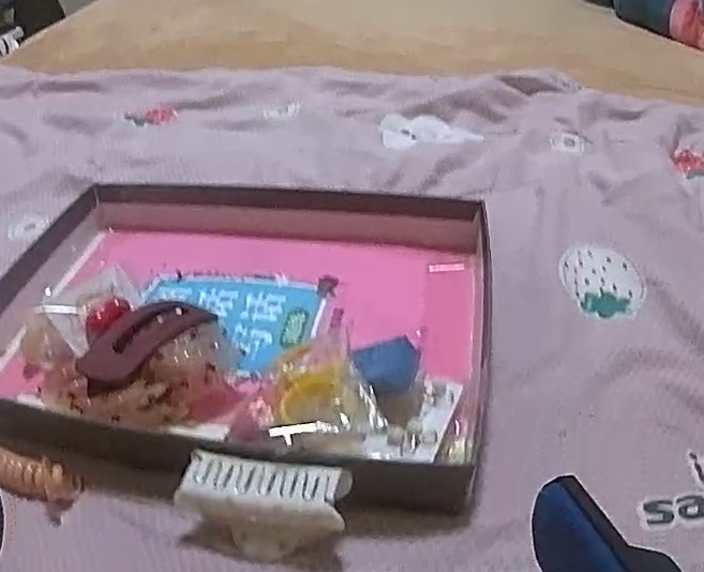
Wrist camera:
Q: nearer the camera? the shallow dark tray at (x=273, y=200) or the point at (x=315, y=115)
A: shallow dark tray at (x=273, y=200)
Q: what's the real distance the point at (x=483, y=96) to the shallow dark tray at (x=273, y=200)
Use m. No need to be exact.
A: 0.29
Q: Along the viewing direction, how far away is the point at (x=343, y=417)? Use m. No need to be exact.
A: 0.29
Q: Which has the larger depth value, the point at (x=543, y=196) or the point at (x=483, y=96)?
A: point at (x=483, y=96)
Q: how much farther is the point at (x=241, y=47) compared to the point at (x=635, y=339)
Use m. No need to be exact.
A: 0.56
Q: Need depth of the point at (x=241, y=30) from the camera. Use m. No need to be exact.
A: 1.03
